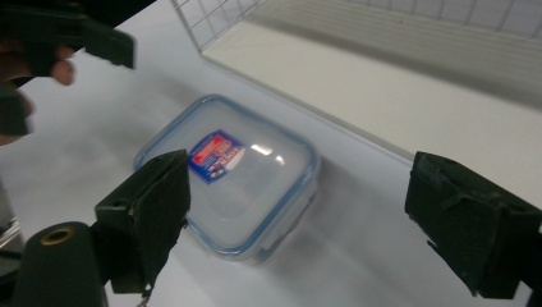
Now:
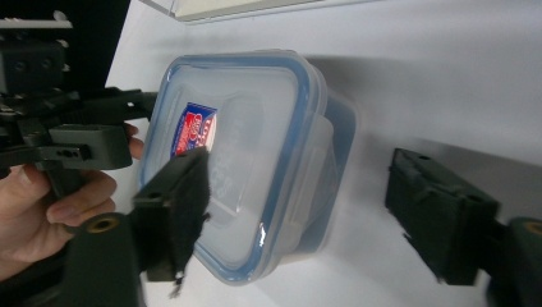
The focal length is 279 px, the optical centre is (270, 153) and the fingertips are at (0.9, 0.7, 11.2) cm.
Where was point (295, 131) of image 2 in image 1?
[298, 185]
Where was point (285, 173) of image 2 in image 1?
[284, 205]
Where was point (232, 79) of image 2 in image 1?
[263, 134]
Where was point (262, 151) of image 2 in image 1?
[272, 187]
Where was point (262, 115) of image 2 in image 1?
[280, 166]
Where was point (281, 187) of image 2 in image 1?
[279, 211]
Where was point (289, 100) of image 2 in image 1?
[301, 166]
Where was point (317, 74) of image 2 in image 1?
[320, 161]
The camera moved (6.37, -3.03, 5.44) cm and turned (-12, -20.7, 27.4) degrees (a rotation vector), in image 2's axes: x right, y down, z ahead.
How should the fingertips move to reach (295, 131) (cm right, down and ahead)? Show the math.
Match in image 1: (298, 185)
Lens distortion: small
With the camera's turn undone = (298, 185) rotated by (12, 20.7, -27.4) degrees = (404, 84)
Shift in x = 404 - 295 = 109 px
Pixels from centre = 404 - 270 = 134 px
Depth = (focal length * move right - pixels from centre * move ahead) / shift = (279 * 6.37 - 134 * 5.44) / 109 = (1777.23 - 728.96) / 109 = 1048.27 / 109 = 9.6 cm
Right of the camera = (x - centre x) * depth / focal length = (295 - 270) * 9.6 / 279 = 0.9 cm
Down from the camera = (y - centre y) * depth / focal length = (131 - 153) * 9.6 / 279 = -0.8 cm
Offset = (right, down, depth) - fingertips = (0.9, -0.8, 9.6) - (0.9, 0.7, 11.2) = (0.0, -1.5, -1.6) cm
Would closing now pinch that exact spot? no
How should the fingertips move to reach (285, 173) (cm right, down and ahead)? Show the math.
Match in image 1: (284, 205)
Lens distortion: small
With the camera's turn undone = (284, 205) rotated by (12, 20.7, -27.4) degrees = (398, 111)
Shift in x = 398 - 285 = 113 px
Pixels from centre = 398 - 270 = 128 px
Depth = (focal length * move right - pixels from centre * move ahead) / shift = (279 * 6.37 - 128 * 5.44) / 113 = (1777.23 - 696.32) / 113 = 1080.91 / 113 = 9.6 cm
Right of the camera = (x - centre x) * depth / focal length = (285 - 270) * 9.6 / 279 = 0.5 cm
Down from the camera = (y - centre y) * depth / focal length = (173 - 153) * 9.6 / 279 = 0.7 cm
Offset = (right, down, depth) - fingertips = (0.5, 0.7, 9.6) - (0.9, 0.7, 11.2) = (-0.4, 0.0, -1.6) cm
Would closing now pinch that exact spot? yes
